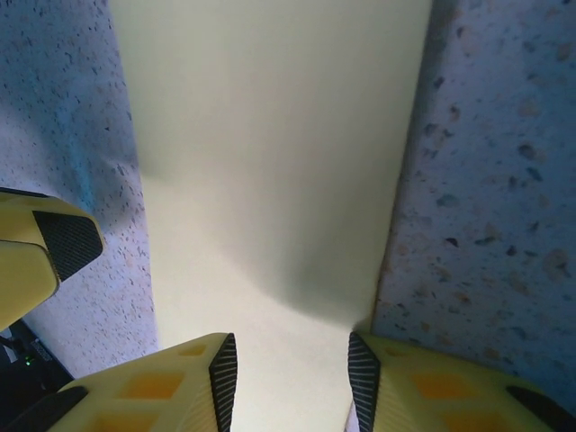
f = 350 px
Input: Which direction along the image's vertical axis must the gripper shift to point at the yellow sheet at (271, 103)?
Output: Up
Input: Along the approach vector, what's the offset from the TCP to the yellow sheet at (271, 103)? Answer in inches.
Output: 0.7 in
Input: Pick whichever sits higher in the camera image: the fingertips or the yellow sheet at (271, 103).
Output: The yellow sheet at (271, 103)
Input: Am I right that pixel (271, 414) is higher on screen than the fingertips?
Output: No
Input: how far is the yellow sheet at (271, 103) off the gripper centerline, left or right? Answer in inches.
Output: 0.2 in to the left
